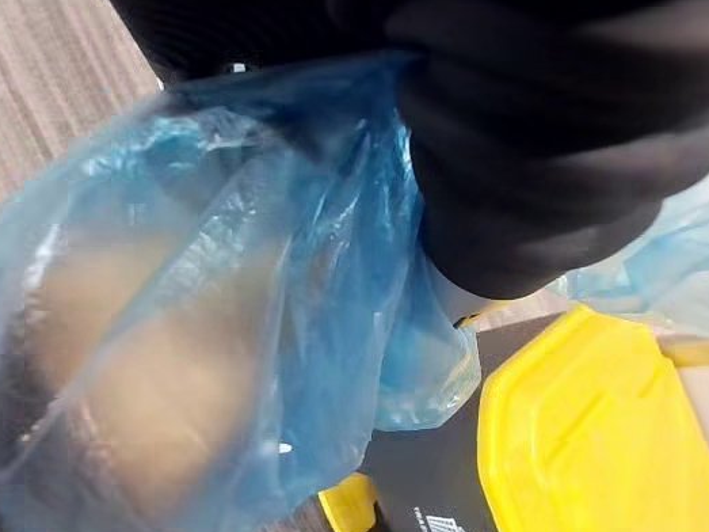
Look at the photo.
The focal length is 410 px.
camera to the bag at pixel [210, 315] distance pls
A. 0.126m
B. 0.080m
C. 0.200m
Answer: B
Estimate the distance from the camera to the spot at [103, 441].
A. 0.038m
B. 0.081m
C. 0.008m
D. 0.018m
Answer: B
What's the range from the camera to the spot at [202, 422]?
A. 0.142m
B. 0.236m
C. 0.086m
D. 0.392m
Answer: C
Give the depth of the spot at [479, 424] relative to the camera.
A. 0.637m
B. 0.327m
Answer: B
Could you check if the spot at [446, 111] is closer to the camera than 0.04m?
A. No
B. Yes
Answer: A
How far away does the spot at [22, 383] sit from the point where this was shot?
A. 0.127m
B. 0.074m
C. 0.043m
D. 0.025m
Answer: B
Estimate how far from the lens the spot at [94, 380] is.
A. 0.269m
B. 0.040m
C. 0.142m
D. 0.075m
Answer: D
What's the depth of the spot at [210, 463] in this frame?
A. 0.091m
B. 0.015m
C. 0.027m
D. 0.050m
Answer: A
